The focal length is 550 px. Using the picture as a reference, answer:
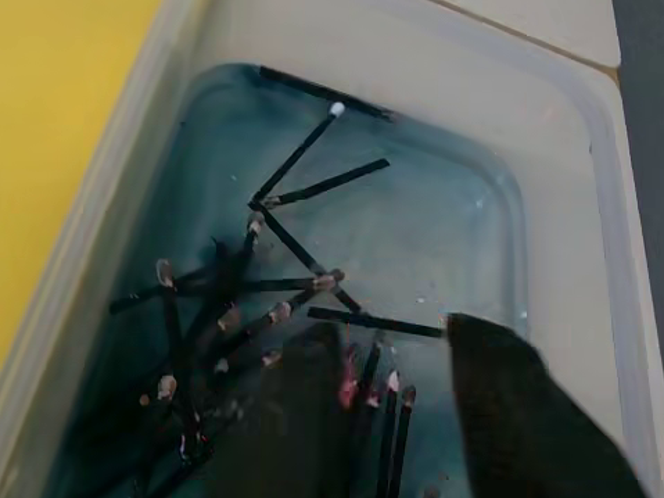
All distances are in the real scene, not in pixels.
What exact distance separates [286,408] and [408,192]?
136 mm

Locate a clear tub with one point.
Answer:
[71,267]

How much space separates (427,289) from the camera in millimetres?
182

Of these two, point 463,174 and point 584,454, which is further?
point 463,174

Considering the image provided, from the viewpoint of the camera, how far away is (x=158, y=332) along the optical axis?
0.470ft

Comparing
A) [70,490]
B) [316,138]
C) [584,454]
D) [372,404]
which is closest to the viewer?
[584,454]

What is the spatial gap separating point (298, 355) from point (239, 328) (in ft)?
0.234

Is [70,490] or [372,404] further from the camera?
[372,404]

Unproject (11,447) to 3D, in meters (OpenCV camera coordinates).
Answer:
(-0.064, 0.040, 0.108)

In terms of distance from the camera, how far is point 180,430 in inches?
5.23

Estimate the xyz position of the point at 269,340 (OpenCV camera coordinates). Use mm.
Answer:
(-18, 26, 152)

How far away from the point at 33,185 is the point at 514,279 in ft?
0.506

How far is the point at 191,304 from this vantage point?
0.489ft

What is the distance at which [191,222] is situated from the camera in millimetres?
160

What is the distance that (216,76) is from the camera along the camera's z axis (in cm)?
18.3

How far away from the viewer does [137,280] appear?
0.485 feet

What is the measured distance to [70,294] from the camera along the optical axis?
127mm

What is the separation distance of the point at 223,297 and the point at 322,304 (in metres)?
0.030
